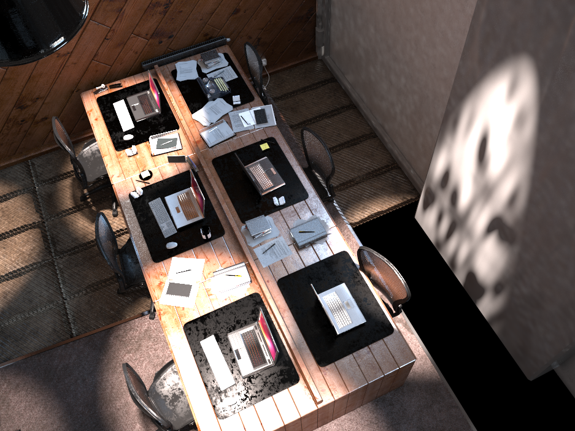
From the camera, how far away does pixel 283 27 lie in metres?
6.63

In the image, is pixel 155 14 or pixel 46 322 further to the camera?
pixel 155 14

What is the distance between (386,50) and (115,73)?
2996 mm

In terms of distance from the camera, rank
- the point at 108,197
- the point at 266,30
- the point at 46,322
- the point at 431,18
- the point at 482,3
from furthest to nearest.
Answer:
the point at 266,30
the point at 108,197
the point at 46,322
the point at 431,18
the point at 482,3

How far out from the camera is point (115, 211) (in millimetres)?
5974

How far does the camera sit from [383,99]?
6059 mm

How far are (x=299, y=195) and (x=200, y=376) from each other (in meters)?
1.86

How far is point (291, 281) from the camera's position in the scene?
4.66 metres

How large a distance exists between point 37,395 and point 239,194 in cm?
259

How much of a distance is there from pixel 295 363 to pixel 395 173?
2.74 m

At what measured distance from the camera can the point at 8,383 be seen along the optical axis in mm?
5042

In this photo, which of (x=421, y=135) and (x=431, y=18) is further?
(x=421, y=135)

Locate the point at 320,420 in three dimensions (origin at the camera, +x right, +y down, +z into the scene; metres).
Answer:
(0.27, 1.70, 4.51)

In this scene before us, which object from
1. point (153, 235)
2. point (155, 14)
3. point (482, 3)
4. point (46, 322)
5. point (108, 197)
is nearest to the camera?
point (482, 3)

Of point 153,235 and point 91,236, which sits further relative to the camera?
point 91,236

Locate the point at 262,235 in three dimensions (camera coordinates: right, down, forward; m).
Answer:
(-0.23, 0.18, 4.92)

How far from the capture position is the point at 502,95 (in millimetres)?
3601

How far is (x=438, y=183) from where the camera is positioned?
4903 millimetres

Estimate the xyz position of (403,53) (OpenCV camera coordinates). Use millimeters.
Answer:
(1125, -1577, 5260)

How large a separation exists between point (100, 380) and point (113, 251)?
121 cm

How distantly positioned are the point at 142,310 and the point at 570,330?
3.77m

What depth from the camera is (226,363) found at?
4288 mm

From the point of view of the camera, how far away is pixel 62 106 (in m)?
6.16
